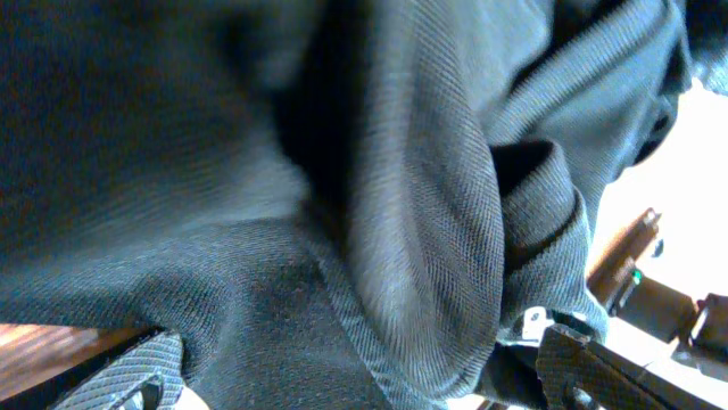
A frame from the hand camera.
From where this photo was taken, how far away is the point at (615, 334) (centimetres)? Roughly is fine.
41 centimetres
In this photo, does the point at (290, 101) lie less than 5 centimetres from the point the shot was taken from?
no
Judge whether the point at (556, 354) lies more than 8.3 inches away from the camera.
no
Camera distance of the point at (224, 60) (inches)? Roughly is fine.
3 inches
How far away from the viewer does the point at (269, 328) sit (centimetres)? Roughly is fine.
11 centimetres
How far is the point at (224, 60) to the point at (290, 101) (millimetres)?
16 millimetres
